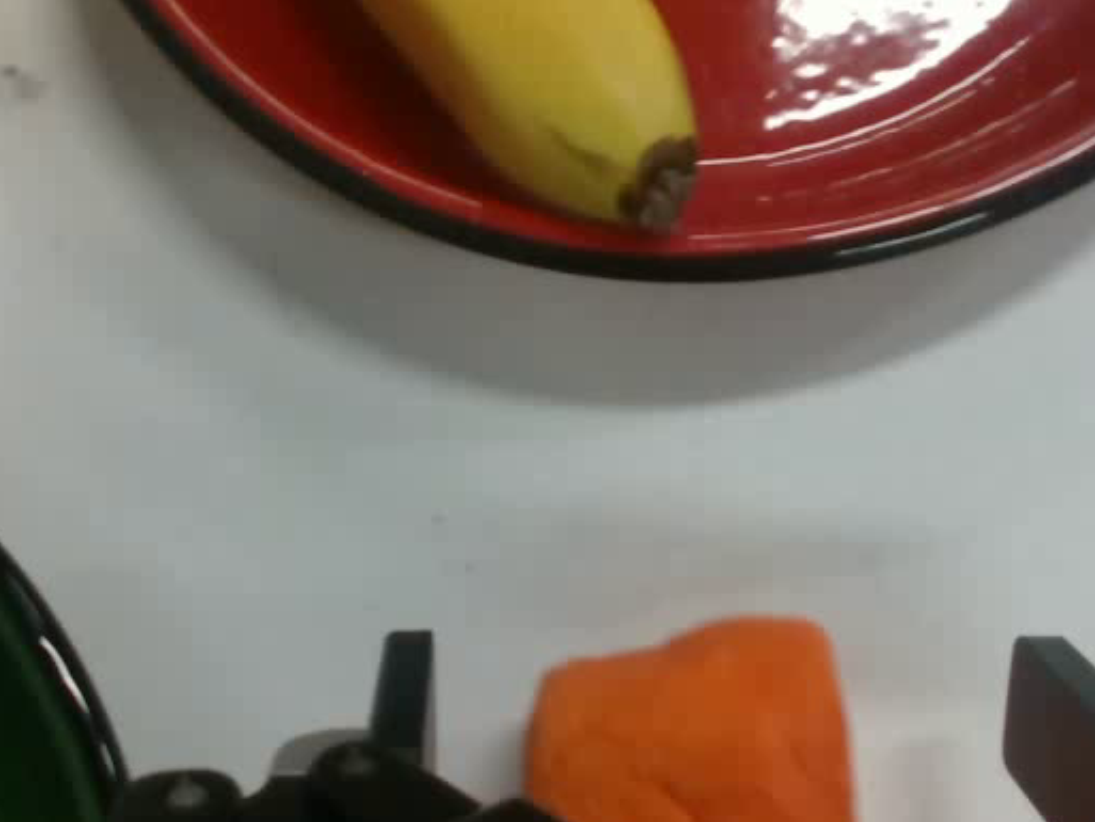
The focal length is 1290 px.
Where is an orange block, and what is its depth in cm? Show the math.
Pixel: (696, 754)
Endpoints: (527, 755), (849, 746)
Size in the image = sqrt((849 - 527)^2 + (755 - 746)^2) = 322 px
Real size ≈ 4.9 cm
Distance from the camera = focal length * real size / size in the image = 1290 * 4.9 / 322 = 19.6 cm
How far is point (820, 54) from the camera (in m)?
0.25
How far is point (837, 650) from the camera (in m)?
0.23
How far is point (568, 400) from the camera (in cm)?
24.4
